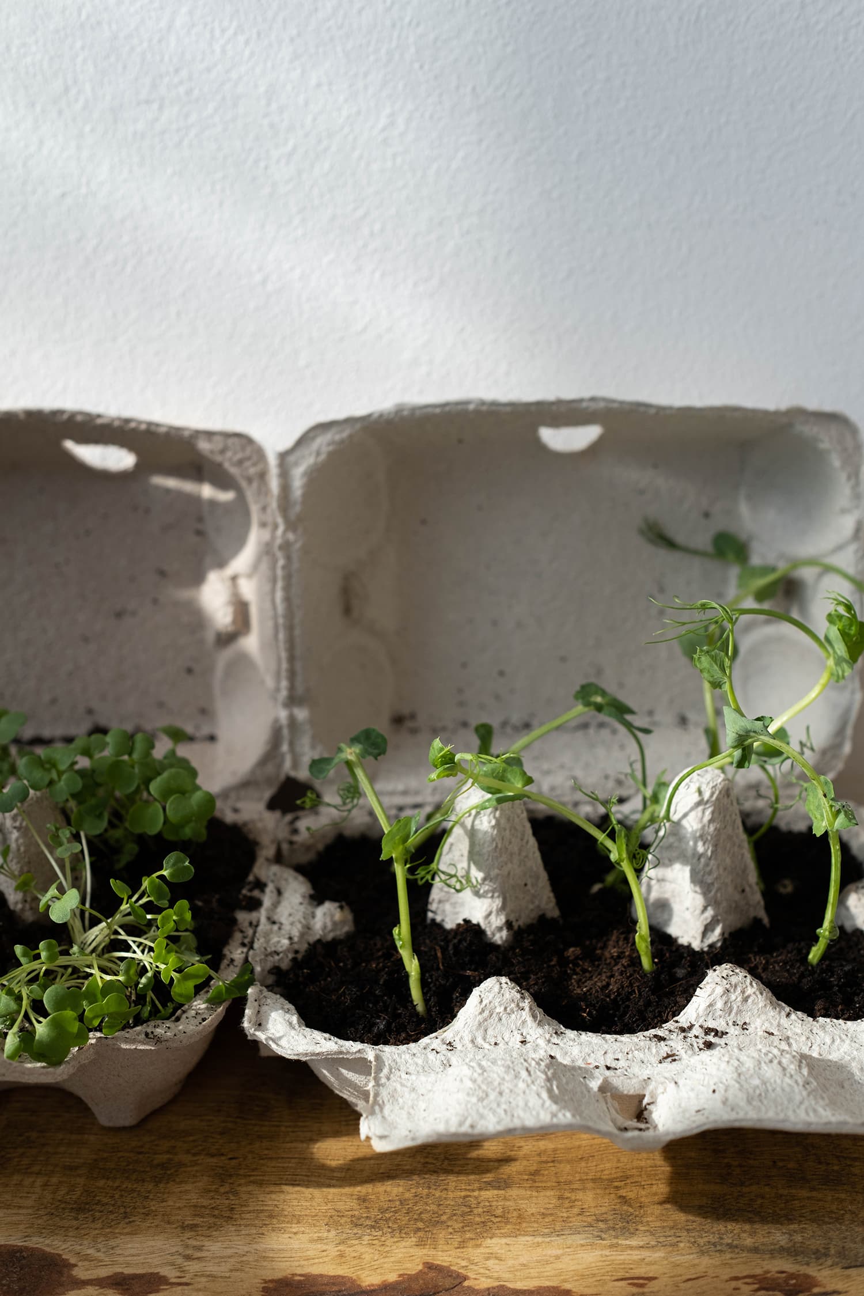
Operator: how far between the green pea leaf at (606, 705) and the microgreen sprout at (519, 787)
Robot: Approx. 37 mm
Operator: How far away does the microgreen sprout at (519, 787) sit from the point where this was shot?
Robot: Approx. 264 mm
Operator: Tell me the distance from the viewpoint to the green pea leaf at (606, 705).
Robot: Approx. 289 mm
